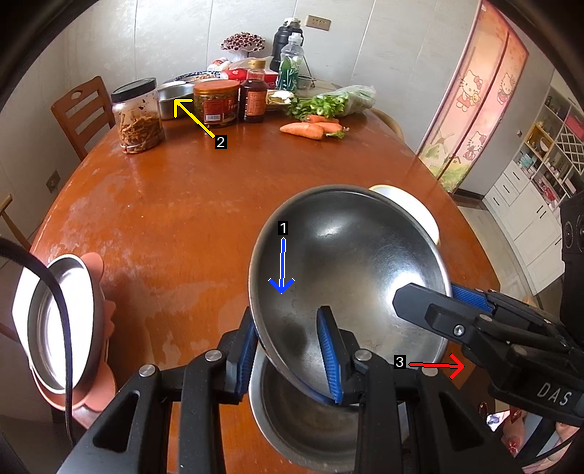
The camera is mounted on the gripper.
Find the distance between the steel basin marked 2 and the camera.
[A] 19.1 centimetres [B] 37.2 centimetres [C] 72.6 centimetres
[B]
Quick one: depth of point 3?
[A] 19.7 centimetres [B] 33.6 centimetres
[A]
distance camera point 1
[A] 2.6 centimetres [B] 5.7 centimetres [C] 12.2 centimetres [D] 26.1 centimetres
[C]
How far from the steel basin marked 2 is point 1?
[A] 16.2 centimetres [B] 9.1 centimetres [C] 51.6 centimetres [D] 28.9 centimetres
[C]
